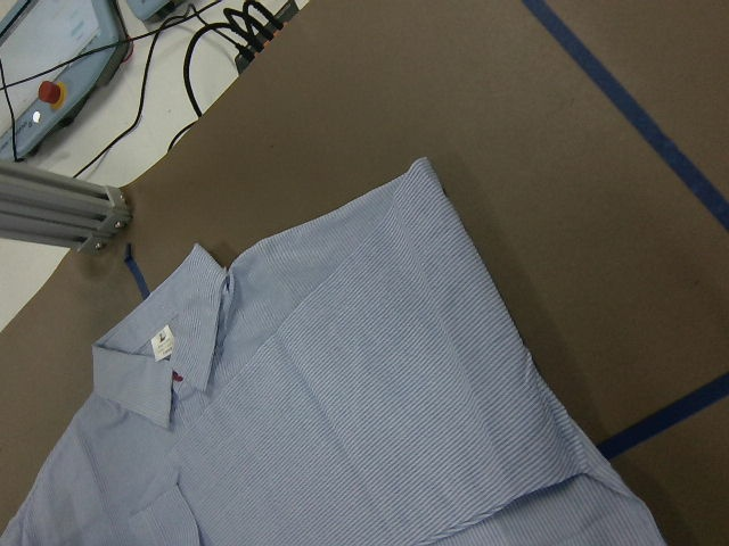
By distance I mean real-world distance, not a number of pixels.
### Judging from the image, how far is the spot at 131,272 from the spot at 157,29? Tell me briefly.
Just about 36cm.

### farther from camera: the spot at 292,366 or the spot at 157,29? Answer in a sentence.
The farther one is the spot at 157,29.

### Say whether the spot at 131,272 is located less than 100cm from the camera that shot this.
yes

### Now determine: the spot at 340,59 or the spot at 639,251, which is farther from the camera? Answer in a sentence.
The spot at 340,59 sits farther back.

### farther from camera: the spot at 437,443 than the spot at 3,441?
no

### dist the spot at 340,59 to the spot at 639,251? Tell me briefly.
Just about 26cm.

